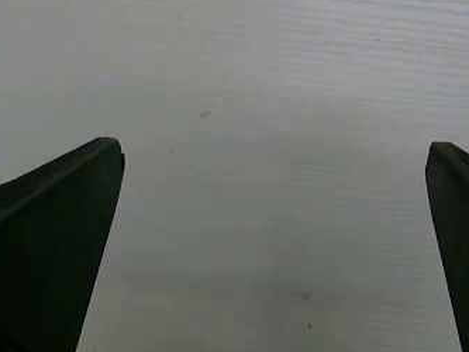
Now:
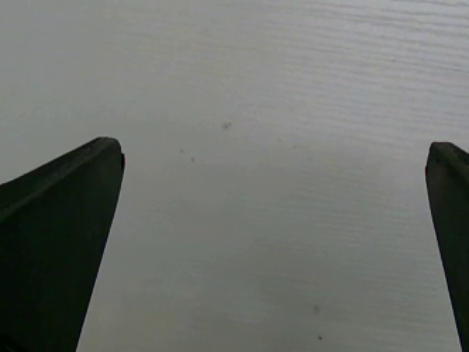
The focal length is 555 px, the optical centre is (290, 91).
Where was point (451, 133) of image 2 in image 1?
[439, 113]
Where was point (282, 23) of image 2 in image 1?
[259, 4]
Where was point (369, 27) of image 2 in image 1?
[351, 5]
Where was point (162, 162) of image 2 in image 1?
[141, 154]
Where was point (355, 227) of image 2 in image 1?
[342, 213]
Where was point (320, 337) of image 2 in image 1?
[310, 325]
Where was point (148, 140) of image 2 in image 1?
[125, 131]
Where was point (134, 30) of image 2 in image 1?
[104, 16]
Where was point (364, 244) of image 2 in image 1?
[351, 230]
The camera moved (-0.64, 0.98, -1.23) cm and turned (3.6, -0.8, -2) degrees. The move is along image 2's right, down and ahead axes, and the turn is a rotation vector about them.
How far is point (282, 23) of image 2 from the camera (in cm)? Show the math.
In image 1: (259, 4)
Lens distortion: small
With the camera's turn undone = (259, 4) rotated by (-3.6, 0.8, 2) degrees = (269, 39)
Shift in y = 39 - 23 = 16 px
Pixels from centre = 39 - 91 = -52 px
Depth = (focal length * move down - pixels from centre * move ahead) / shift = (555 * 0.98 - (-52) * (-1.23)) / 16 = (543.9 - 63.96) / 16 = 479.94 / 16 = 30.0 cm
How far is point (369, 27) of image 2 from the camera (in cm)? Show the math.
In image 1: (351, 5)
Lens distortion: small
With the camera's turn undone = (351, 5) rotated by (-3.6, 0.8, 2) degrees = (361, 43)
Shift in y = 43 - 27 = 16 px
Pixels from centre = 43 - 91 = -48 px
Depth = (focal length * move down - pixels from centre * move ahead) / shift = (555 * 0.98 - (-48) * (-1.23)) / 16 = (543.9 - 59.04) / 16 = 484.86 / 16 = 30.3 cm
